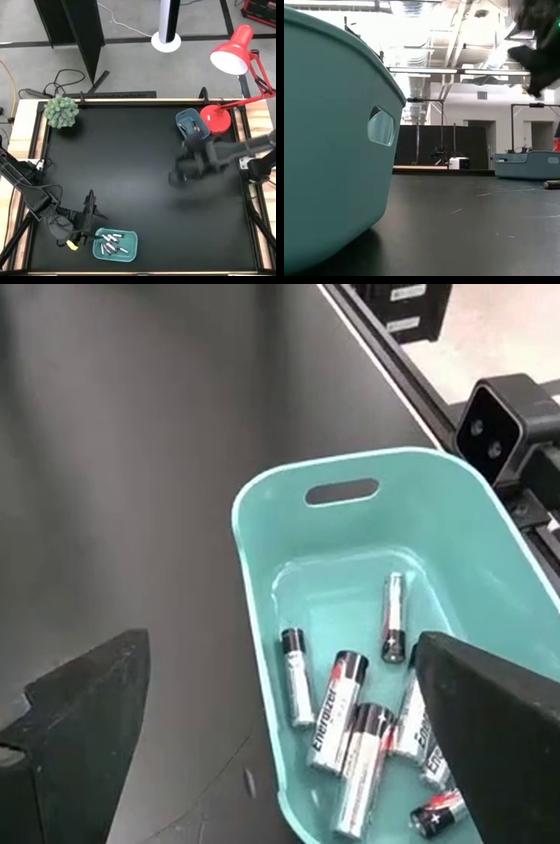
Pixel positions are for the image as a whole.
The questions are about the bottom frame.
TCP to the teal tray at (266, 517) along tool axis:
12.8 cm
